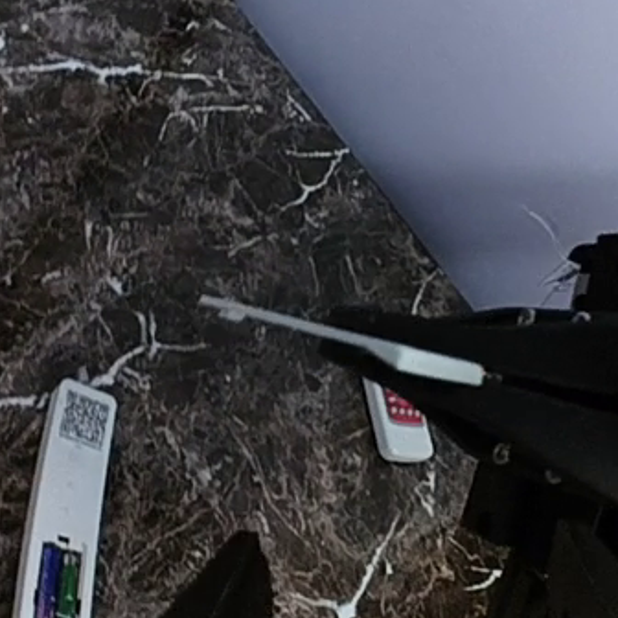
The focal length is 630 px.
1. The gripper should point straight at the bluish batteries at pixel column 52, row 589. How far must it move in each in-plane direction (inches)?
6.5 inches left, 6.5 inches down
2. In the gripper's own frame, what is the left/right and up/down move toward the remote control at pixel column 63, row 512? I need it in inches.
6.6 inches left, 5.9 inches down
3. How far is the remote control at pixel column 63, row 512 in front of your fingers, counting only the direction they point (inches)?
4.6 inches
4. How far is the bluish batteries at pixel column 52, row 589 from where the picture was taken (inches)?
9.2 inches
